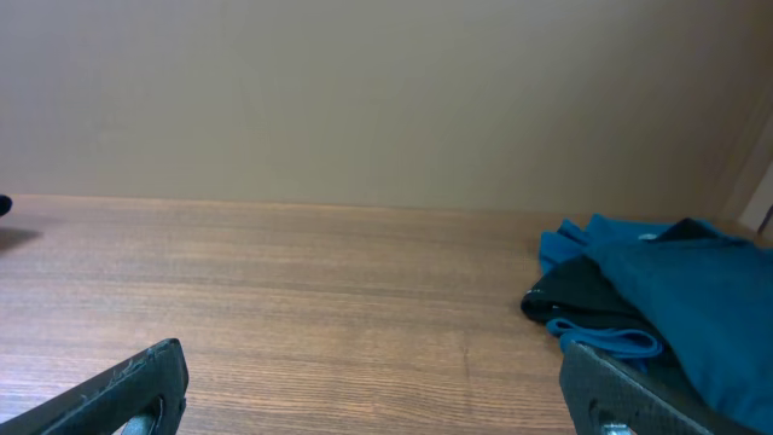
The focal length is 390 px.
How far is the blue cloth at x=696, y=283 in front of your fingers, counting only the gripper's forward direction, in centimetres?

Approx. 25.3 centimeters.

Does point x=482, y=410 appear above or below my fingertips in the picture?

Point x=482, y=410 appears below the fingertips in the picture.

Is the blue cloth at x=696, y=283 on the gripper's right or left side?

Pretty sure it's right.

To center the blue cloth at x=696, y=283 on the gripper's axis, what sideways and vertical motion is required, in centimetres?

Go 30.9 centimeters right and 14.9 centimeters down.

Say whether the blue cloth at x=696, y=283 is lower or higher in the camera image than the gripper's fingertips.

In the camera image, the blue cloth at x=696, y=283 appears higher than the gripper's fingertips.

